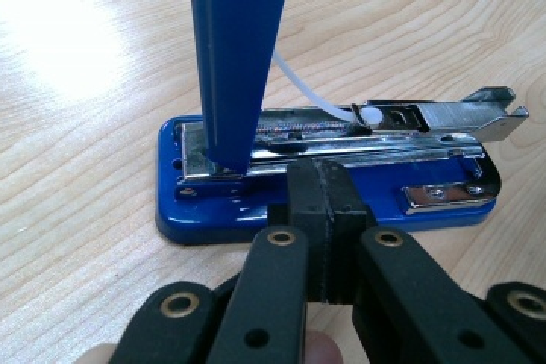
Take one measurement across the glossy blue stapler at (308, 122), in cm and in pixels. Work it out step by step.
Actual size ≈ 13.2 cm
Edges: (167, 122), (520, 122)
Size in the image = 520 - 167 = 353 px
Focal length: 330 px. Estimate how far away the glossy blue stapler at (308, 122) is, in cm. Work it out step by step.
Depth = focal length * actual size / size in the image = 330 * 13.2 / 353 = 12.3 cm
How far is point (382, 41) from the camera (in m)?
0.203
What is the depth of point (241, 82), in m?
0.072
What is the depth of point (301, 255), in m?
0.051
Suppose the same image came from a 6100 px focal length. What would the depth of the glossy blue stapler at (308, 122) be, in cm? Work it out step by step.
Depth = focal length * actual size / size in the image = 6100 * 13.2 / 353 = 228.1 cm
